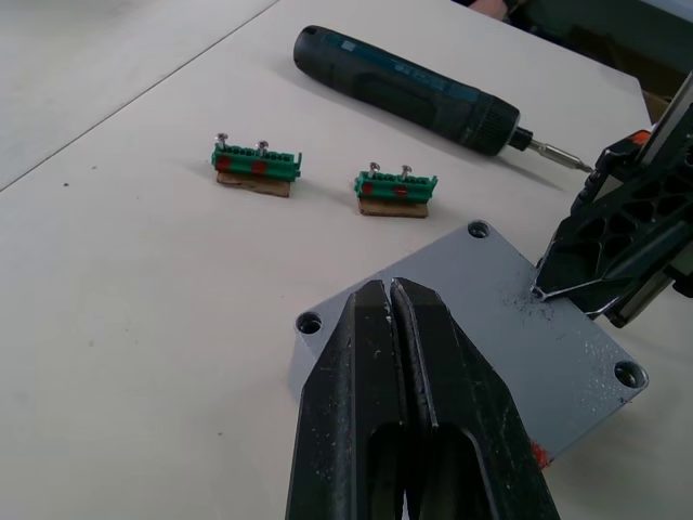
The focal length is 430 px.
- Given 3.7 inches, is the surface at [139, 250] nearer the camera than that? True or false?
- false
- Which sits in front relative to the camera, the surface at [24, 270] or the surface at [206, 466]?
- the surface at [206, 466]
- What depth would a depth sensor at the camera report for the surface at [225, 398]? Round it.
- 7 inches
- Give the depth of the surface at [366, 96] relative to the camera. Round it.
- 12 inches
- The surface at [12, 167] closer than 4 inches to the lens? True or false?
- false
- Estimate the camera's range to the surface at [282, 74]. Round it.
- 13 inches
